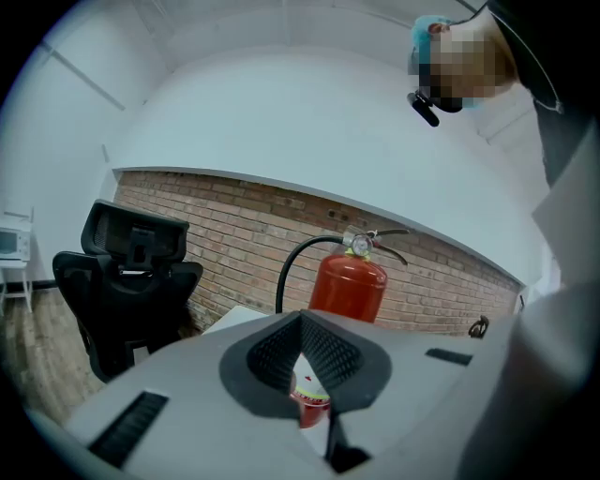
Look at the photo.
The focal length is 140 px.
[INFO] estimated depth of the surface at x=196, y=292: 74.4 centimeters.
[INFO] the surface at x=239, y=285 depth value: 74.0 centimeters.
[INFO] 3D dist the surface at x=239, y=285 to the surface at x=196, y=292: 31.8 centimeters.
[INFO] measured depth of the surface at x=411, y=212: 59.8 centimeters.
[INFO] the surface at x=421, y=224 camera depth: 59.6 centimeters.
[INFO] the surface at x=418, y=244 distance to camera: 72.4 centimeters.
